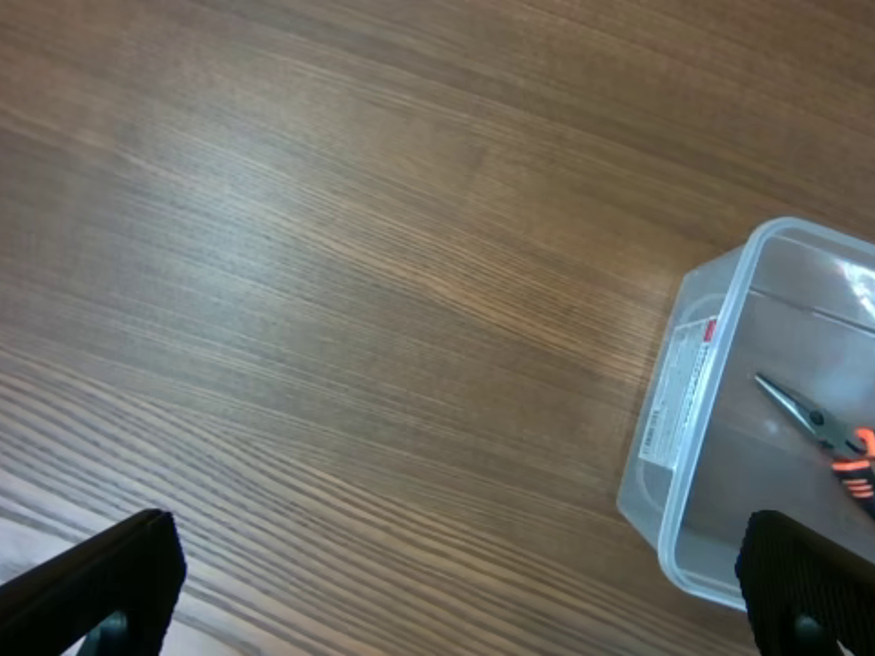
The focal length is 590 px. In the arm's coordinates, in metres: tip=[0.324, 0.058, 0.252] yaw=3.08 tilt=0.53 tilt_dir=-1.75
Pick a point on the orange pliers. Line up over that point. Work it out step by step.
Orange pliers: at (855, 445)
Spot straight below the gripper: (434, 413)
Gap right in the image ~ 0.265 m
Gap up in the image ~ -0.019 m
Image right, in the arm's axes = (cos(yaw), sin(yaw)) = (cos(3.08), sin(3.08)) = (-0.998, 0.062)
Image up, in the arm's axes = (-sin(yaw), cos(yaw)) = (-0.062, -0.998)
Move = gap right * image right + gap up * image up = 0.265 * (-0.998, 0.062) + (-0.019) * (-0.062, -0.998) = (-0.263, 0.035) m
Goal = tip + move = (0.324, 0.058) + (-0.263, 0.035) = (0.061, 0.093) m
Length of the move = sqrt((-0.263)**2 + 0.035**2) = 0.265 m
Lined up to begin with (within 0.02 m)? 0.265 >= 0.02, so no
